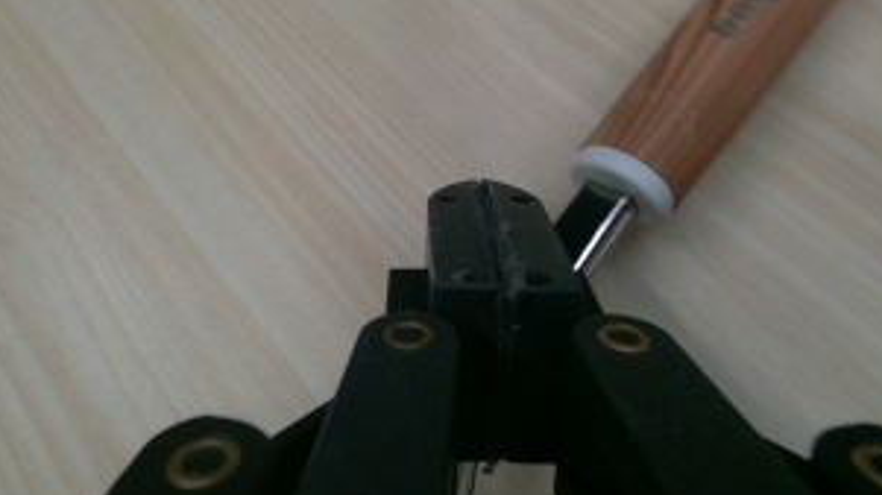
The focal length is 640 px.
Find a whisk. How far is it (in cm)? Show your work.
Pixel: (763, 16)
Edges: (695, 5), (781, 72)
Span in pixels = √((781 − 695)² + (72 − 5)²) = 109 px
Physical span ≈ 2.1 cm
Depth = focal length × physical span ÷ span in pixels = 640 × 2.1 ÷ 109 = 12.3 cm
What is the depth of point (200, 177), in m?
0.14
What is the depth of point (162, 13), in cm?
16.1
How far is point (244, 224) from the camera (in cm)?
13.8
